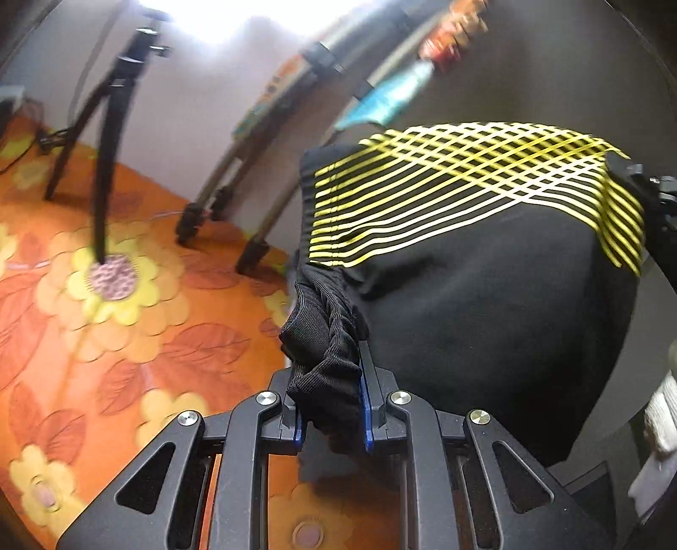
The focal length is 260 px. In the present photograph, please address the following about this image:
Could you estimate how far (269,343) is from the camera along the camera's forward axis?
0.276 metres

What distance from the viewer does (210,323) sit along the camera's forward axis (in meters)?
0.237

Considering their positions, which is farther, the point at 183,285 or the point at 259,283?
the point at 259,283

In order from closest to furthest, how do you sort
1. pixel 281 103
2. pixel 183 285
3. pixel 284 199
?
pixel 281 103 → pixel 183 285 → pixel 284 199

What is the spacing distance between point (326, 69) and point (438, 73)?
4.54 inches

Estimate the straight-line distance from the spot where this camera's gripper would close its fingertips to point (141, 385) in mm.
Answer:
155

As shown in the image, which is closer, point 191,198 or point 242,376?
point 242,376

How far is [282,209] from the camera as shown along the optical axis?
276 mm

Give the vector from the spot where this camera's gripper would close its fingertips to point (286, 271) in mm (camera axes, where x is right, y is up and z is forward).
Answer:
(-69, 50, 245)

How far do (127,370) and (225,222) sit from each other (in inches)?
10.30

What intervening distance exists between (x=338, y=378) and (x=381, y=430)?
26mm

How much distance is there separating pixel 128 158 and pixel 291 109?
0.840 ft

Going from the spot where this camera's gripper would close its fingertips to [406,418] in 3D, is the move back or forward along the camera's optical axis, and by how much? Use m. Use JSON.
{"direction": "back", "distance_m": 0.060}

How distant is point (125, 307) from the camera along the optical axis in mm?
174

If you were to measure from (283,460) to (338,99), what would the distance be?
35.5cm

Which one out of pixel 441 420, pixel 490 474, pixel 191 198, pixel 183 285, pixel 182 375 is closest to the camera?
pixel 490 474

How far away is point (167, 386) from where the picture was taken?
16.5cm

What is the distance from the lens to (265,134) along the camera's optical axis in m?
0.266

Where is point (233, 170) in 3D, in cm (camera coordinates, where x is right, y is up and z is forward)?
(-13.2, 14.7, 30.4)

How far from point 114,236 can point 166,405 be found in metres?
0.183

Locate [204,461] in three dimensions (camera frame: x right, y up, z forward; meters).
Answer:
(-0.040, -0.055, 0.058)

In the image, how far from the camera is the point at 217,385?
0.200 meters

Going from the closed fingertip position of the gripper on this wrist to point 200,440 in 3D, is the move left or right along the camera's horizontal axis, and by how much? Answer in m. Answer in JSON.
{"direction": "left", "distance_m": 0.040}

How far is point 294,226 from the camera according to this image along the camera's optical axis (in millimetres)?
384

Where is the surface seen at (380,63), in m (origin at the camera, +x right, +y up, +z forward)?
(0.046, 0.217, 0.188)

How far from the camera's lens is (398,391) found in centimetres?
8.1

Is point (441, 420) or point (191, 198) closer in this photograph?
point (441, 420)
